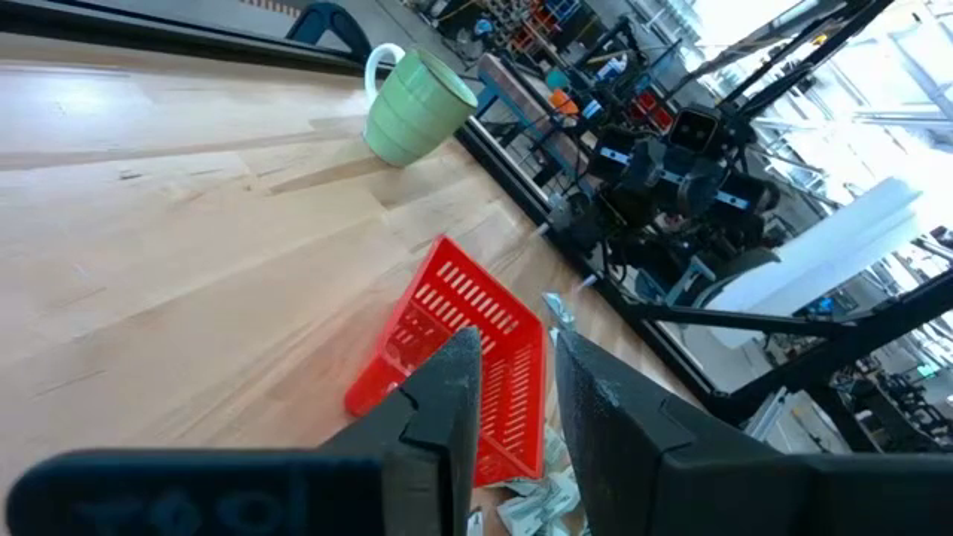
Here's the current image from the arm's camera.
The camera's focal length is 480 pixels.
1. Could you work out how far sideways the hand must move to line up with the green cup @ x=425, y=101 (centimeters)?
Roughly 6.5 centimeters left.
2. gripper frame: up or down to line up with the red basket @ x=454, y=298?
It's down.
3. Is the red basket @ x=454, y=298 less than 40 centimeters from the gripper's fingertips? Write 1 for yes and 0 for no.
1
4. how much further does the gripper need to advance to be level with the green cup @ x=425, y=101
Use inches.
15.6 inches in the pointing direction.
